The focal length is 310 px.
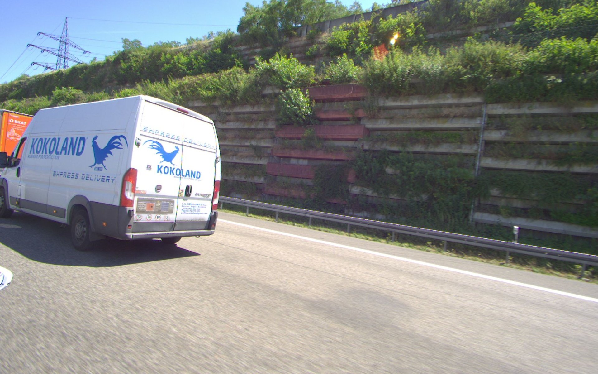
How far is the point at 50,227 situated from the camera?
7.29 metres

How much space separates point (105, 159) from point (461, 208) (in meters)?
13.9

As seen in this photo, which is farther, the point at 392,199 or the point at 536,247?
the point at 392,199

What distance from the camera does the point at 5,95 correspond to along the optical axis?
6587 cm

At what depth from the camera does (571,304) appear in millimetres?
6277

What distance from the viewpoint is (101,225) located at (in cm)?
506

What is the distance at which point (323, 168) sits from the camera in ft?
59.3

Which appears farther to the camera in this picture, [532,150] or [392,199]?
[392,199]

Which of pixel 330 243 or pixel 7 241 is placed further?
pixel 330 243

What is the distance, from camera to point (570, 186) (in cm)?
1230

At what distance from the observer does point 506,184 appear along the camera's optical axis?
1337 cm

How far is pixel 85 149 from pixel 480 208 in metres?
14.7

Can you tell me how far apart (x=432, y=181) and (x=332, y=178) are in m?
5.38

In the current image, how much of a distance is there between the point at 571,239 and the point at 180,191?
1415cm

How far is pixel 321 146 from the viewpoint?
1882cm

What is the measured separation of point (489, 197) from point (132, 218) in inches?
557

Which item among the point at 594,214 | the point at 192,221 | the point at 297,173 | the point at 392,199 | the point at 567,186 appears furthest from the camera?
the point at 297,173

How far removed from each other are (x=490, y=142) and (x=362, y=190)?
21.0ft

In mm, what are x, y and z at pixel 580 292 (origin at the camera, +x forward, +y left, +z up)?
(7516, -6859, -2276)

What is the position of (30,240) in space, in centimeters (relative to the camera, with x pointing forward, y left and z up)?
(586, 514, -83)

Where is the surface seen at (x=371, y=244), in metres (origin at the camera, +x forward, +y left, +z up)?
(11.39, -2.62, -1.76)

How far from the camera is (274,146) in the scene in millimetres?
20400

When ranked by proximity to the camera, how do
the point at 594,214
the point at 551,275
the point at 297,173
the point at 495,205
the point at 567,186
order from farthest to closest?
1. the point at 297,173
2. the point at 495,205
3. the point at 567,186
4. the point at 594,214
5. the point at 551,275
